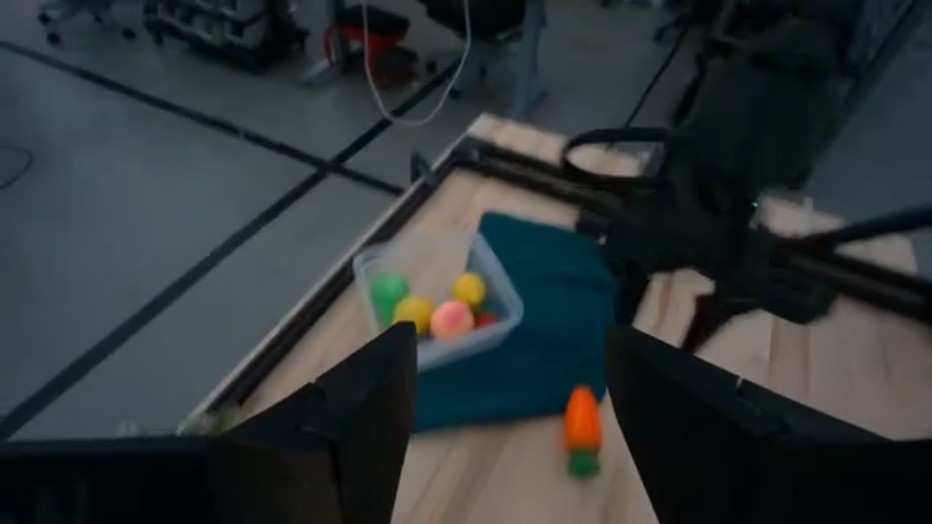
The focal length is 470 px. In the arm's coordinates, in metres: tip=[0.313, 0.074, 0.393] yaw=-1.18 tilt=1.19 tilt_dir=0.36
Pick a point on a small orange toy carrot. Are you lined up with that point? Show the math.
Small orange toy carrot: at (580, 417)
Going straight down, the gripper lands: below the image
Gap right in the image ≈ 0.133 m
Gap up in the image ≈ 0.192 m
Image right, in the arm's axes = (cos(yaw), sin(yaw)) = (cos(-1.18), sin(-1.18)) = (0.381, -0.925)
Image up, in the arm's axes = (-sin(yaw), cos(yaw)) = (0.925, 0.381)
Move = gap right × image right + gap up × image up = 0.133 × (0.381, -0.925) + 0.192 × (0.925, 0.381) = (0.228, -0.050) m
New position = tip + move = (0.313, 0.074) + (0.228, -0.050) = (0.541, 0.024) m
Length of the move = √(0.228² + (-0.050)²) = 0.233 m
Lined up (within 0.02 m)? 0.233 ≥ 0.02, so no
